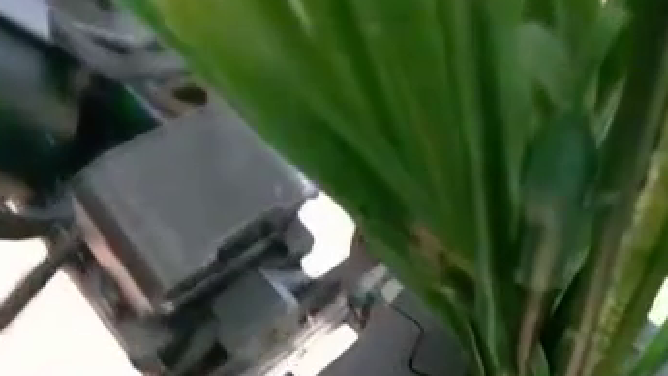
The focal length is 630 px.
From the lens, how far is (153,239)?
5.84 inches

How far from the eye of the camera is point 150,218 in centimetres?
14.8

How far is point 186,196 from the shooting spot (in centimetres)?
14.9

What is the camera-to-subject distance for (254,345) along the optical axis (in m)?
0.185

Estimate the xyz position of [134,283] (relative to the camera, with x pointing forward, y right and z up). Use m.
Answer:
(0.156, -0.045, -0.022)

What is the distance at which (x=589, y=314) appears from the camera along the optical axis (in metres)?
0.068

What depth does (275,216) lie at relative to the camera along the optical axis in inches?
6.26

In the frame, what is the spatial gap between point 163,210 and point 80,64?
75mm

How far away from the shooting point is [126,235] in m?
0.148

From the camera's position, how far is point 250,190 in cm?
15.4

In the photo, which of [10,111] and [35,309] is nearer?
[10,111]

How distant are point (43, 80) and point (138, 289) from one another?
0.075 meters

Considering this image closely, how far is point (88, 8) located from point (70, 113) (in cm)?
3.3

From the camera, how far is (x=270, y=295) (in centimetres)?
18.2

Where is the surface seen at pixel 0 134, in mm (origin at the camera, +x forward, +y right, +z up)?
(185, -88, 15)

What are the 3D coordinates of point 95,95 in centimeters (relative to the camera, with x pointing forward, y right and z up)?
(20.3, -7.1, 2.8)
